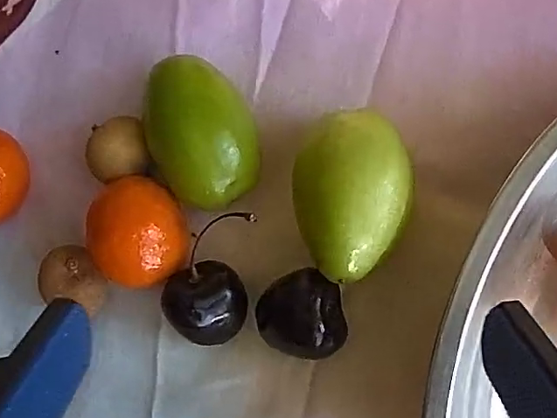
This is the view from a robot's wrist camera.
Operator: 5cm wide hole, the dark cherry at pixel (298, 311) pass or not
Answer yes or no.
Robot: Yes.
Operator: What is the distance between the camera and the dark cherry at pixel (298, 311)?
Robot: It's about 6.2in away.
